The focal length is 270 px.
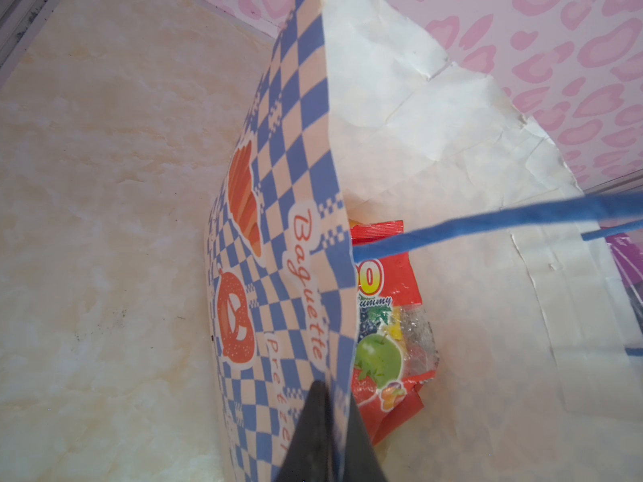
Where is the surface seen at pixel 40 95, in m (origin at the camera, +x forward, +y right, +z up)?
(0.299, -0.302, 0.147)

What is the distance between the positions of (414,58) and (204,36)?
40.7 centimetres

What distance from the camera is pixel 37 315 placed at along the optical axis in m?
0.251

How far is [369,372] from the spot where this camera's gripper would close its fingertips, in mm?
121

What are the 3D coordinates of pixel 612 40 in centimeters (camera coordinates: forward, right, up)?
(41.5, 46.5, 29.8)

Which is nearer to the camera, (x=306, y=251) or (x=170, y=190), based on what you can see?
(x=306, y=251)

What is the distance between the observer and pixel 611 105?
0.507 m

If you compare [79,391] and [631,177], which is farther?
[631,177]

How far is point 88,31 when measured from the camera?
0.338m

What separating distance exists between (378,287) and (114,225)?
281mm

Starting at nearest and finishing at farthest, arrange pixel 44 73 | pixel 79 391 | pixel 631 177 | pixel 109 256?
pixel 79 391
pixel 109 256
pixel 44 73
pixel 631 177

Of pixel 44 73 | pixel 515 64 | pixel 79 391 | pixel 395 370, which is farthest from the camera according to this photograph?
pixel 515 64

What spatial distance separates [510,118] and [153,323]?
345mm

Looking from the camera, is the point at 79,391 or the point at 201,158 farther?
the point at 201,158

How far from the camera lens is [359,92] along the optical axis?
138mm

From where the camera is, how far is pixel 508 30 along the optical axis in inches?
16.68

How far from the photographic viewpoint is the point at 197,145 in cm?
35.4

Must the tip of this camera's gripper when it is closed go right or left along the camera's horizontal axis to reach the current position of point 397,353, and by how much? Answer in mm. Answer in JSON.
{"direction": "right", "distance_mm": 57}

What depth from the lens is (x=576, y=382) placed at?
18.9 centimetres

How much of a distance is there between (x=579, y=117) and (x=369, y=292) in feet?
2.148

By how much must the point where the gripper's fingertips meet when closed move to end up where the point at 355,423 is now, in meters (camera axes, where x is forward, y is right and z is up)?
(-0.023, 0.007, 0.005)

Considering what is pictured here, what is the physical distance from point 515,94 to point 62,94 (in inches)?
27.92

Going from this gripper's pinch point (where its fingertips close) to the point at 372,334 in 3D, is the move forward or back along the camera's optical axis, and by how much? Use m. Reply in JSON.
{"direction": "forward", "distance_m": 0.115}

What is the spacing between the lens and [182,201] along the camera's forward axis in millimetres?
328

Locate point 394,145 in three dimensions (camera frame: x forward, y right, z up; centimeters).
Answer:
(18.3, 5.0, 6.1)

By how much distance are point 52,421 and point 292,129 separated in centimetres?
32.1

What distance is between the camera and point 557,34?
41.9 cm
